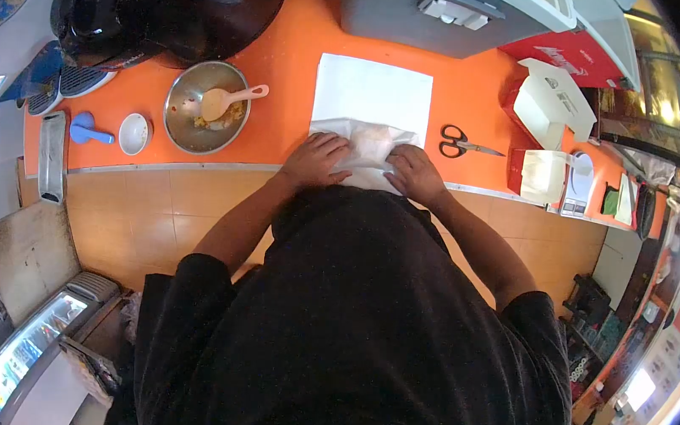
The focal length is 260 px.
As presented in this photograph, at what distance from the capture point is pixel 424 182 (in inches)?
19.24

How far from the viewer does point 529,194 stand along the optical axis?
0.540m

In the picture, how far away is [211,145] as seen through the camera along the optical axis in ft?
1.594

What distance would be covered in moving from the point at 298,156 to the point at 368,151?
5.29 inches

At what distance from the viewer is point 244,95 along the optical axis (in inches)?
16.84

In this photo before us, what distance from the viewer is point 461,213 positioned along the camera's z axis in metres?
0.462

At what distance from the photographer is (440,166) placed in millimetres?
555

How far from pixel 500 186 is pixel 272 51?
627 mm

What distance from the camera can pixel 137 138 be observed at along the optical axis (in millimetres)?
464

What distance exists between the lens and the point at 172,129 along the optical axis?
0.439 m

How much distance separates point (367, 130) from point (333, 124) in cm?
7.4

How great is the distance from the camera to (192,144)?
468mm

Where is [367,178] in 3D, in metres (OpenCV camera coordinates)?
(0.057, -0.072, 0.542)

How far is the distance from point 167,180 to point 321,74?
4.135 feet

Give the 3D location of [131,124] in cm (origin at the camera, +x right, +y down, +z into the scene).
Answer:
(-49.1, -22.1, 44.5)

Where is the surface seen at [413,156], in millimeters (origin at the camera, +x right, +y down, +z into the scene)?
(147, -112, 496)

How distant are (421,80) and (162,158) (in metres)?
0.624
